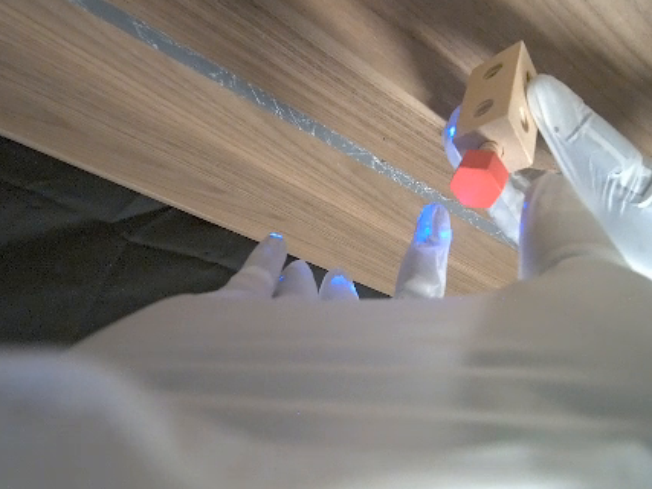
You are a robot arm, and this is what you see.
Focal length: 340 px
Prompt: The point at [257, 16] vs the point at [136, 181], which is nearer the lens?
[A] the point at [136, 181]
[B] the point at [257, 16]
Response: B

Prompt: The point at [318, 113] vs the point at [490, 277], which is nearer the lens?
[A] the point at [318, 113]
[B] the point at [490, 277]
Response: A

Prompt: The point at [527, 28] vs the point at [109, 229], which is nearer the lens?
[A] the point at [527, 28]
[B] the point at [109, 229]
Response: A

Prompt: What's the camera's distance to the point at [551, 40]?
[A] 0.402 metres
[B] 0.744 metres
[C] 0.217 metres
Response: C

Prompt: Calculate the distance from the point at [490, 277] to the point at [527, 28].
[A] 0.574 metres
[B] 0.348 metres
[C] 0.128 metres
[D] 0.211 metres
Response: B

